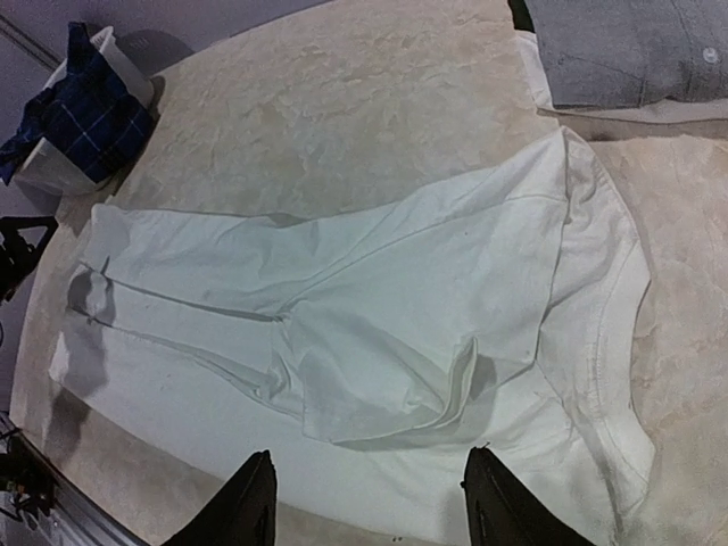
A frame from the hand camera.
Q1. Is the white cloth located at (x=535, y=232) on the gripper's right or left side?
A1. right

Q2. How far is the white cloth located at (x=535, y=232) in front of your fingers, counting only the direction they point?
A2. 0.175 meters

